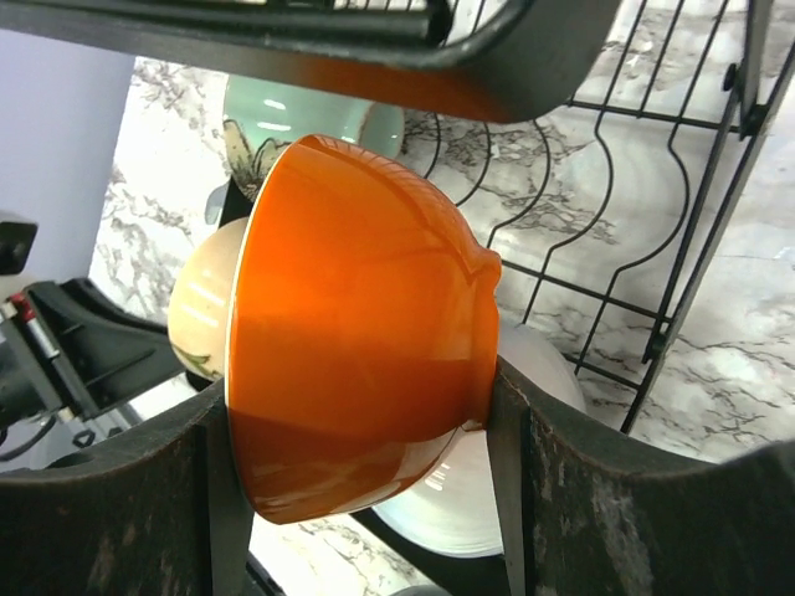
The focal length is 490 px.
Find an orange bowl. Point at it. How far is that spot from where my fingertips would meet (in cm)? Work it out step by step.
Where the fingertips would meet: at (382, 365), depth ~ 14.9 cm
Orange bowl: at (362, 337), depth ~ 10.5 cm
Ahead = object depth - fingertip depth = 10.5 - 14.9 = -4.4 cm
Right of the fingertips ~ -0.3 cm
Down from the fingertips ~ -1.2 cm
Distance = sqrt(ahead**2 + right**2 + down**2) = sqrt((-4.4)**2 + (-0.3)**2 + (-1.2)**2) = 4.6 cm
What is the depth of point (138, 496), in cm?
6.5
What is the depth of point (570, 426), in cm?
8.8
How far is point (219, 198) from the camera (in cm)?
45.4
